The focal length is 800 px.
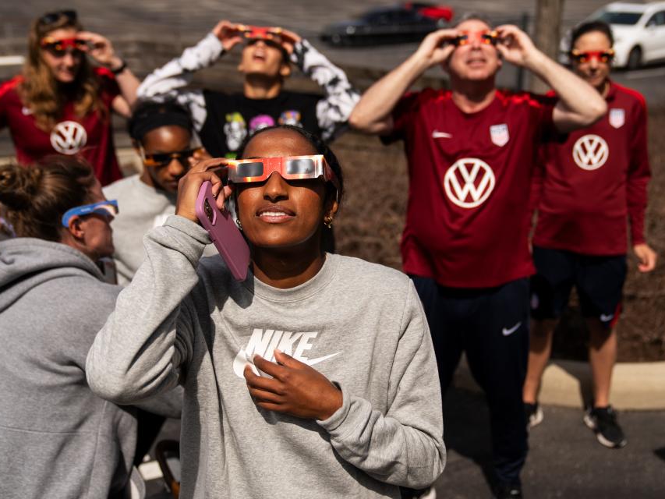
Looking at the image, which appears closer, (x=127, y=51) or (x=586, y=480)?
(x=586, y=480)

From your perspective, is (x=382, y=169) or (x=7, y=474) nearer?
(x=7, y=474)

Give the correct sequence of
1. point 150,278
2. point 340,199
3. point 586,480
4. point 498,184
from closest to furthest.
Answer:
point 150,278
point 340,199
point 498,184
point 586,480

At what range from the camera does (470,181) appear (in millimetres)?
3451

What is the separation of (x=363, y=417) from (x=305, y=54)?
9.03 feet

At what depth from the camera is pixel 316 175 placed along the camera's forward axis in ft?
6.59

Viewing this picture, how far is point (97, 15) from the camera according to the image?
1113 inches

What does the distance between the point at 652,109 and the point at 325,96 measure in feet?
35.8

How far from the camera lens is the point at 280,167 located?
1.98 metres

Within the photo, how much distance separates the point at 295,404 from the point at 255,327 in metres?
0.26

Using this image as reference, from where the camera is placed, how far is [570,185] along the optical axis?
4.35 meters

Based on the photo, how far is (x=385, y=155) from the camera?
10.5 metres

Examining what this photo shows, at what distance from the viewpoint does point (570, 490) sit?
3.99 m

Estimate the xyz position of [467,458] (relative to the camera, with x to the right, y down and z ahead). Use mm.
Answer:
(719, 1113, 4295)

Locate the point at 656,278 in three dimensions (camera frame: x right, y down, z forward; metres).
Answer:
(2.44, 0.22, 6.10)

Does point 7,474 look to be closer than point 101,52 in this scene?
Yes

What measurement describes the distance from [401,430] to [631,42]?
67.0 ft

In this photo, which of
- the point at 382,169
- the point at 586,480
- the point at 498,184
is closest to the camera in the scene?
the point at 498,184

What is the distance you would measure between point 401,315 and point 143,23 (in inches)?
1077

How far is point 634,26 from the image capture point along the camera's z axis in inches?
800

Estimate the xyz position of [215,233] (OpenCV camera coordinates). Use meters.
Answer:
(-0.27, -0.04, 1.86)

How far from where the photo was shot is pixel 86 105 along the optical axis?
14.4ft

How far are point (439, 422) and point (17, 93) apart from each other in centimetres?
334
